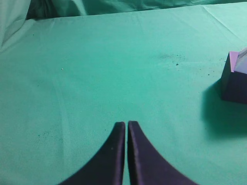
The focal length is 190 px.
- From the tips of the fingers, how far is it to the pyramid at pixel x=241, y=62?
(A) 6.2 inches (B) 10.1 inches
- B
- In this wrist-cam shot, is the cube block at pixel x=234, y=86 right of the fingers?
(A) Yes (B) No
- A
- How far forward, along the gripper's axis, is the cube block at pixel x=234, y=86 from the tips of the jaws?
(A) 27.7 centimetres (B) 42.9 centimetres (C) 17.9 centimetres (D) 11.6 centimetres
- C
